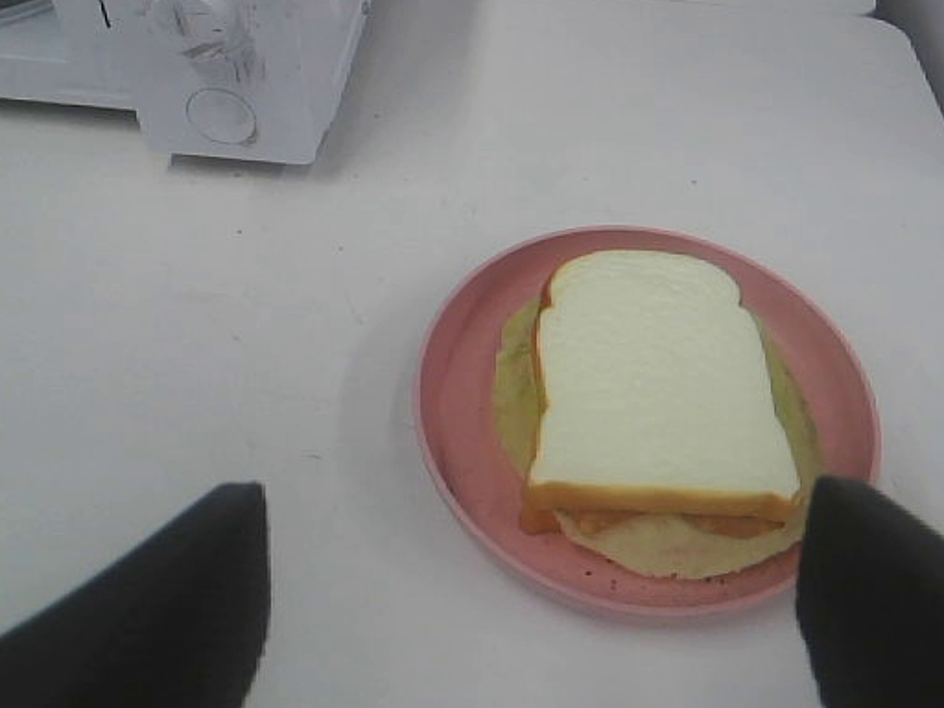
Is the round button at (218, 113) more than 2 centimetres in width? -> yes
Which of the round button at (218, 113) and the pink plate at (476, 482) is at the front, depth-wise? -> The pink plate is nearer.
